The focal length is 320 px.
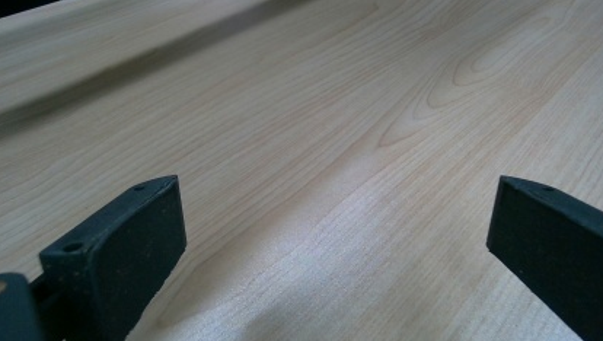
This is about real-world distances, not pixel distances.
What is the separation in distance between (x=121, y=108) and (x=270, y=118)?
0.350ft

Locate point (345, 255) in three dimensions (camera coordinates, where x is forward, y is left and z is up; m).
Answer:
(0.126, -0.018, -0.034)

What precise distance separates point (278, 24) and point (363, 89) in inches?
5.03

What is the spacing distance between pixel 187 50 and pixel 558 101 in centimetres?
26.5

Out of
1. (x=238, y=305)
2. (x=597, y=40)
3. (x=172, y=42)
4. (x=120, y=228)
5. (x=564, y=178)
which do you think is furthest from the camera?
(x=172, y=42)

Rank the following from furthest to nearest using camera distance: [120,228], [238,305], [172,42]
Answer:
[172,42]
[238,305]
[120,228]

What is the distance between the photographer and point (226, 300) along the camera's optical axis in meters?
0.118

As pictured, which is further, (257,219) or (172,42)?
(172,42)

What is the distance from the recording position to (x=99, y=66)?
25.9cm

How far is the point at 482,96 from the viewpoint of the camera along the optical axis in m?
0.186

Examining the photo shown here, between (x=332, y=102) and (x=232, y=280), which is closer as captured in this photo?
(x=232, y=280)

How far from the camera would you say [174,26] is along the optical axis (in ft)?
0.987

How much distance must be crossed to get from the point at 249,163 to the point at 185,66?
5.02 inches

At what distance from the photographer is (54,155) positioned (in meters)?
0.186

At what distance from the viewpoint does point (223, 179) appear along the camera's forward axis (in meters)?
0.160

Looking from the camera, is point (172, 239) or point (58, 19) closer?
point (172, 239)

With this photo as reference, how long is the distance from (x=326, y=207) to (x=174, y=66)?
18.2 cm

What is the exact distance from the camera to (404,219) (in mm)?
135

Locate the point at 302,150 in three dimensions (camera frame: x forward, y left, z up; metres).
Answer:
(0.169, 0.000, 0.011)

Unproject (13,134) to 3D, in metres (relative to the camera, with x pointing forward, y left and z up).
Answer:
(0.204, 0.187, 0.023)

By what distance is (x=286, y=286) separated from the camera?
0.120m

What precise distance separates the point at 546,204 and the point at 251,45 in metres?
0.239

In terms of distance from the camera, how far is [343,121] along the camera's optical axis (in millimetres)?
182
